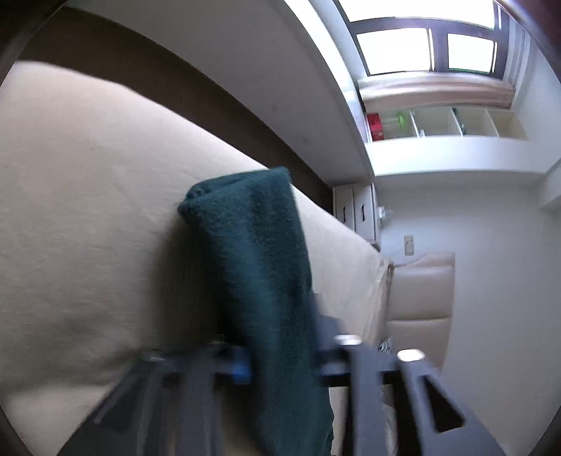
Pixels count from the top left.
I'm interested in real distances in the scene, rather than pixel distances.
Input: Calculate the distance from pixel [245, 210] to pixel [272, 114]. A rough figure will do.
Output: 121cm
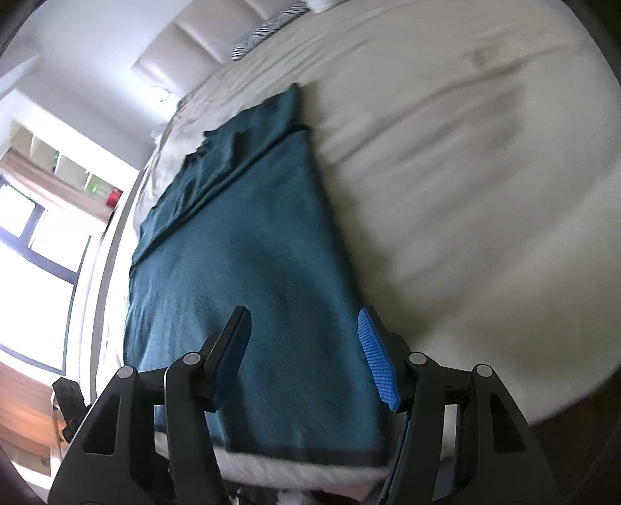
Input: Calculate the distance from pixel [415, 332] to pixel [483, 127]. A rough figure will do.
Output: 19cm
